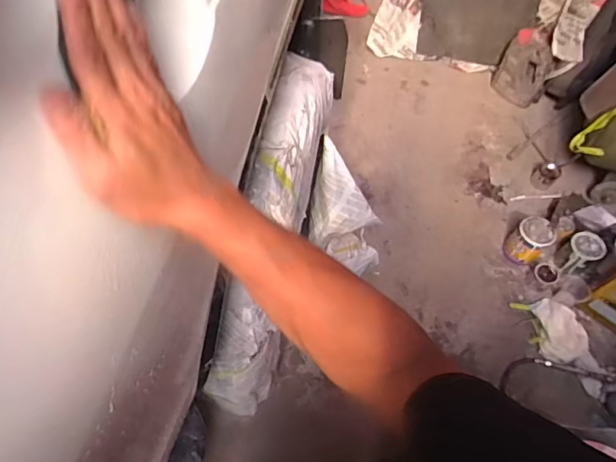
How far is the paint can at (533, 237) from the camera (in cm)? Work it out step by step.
Edge pixels: (508, 258), (550, 222)
True size: about 19.0 cm
Size in the image = sqrt((550 - 508)^2 + (258 - 222)^2) = 55 px
Focal length: about 470 px
Distance from the camera = focal length * true size / size in the image = 470 * 19.0 / 55 = 162.4 cm
